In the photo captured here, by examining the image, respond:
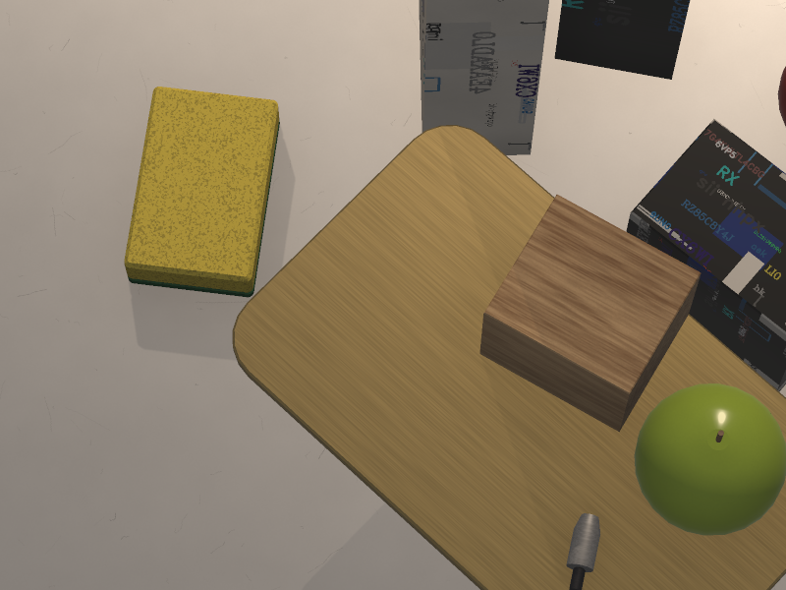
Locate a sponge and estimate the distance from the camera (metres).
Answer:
(202,192), 1.357 metres

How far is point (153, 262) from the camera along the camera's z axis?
134.5 centimetres

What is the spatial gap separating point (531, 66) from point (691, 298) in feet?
0.435

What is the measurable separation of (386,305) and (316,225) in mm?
110

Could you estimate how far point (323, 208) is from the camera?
1.381m

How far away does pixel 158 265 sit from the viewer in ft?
4.411

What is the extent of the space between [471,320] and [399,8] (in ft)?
0.687

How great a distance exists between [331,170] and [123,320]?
0.126 metres

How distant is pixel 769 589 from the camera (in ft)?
4.064

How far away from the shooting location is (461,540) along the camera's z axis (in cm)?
124.5

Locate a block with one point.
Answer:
(588, 312)

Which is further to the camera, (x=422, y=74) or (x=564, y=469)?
(x=422, y=74)

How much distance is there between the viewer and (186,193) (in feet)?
4.450

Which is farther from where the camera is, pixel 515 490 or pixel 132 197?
pixel 132 197

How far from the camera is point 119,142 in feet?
4.568

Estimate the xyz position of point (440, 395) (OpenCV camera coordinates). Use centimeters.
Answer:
(2.1, 4.5, 126.7)

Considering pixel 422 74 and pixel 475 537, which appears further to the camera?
pixel 422 74

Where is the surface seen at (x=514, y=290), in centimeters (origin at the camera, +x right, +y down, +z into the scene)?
(5.3, -0.2, 122.3)

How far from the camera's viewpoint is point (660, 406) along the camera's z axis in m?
1.220
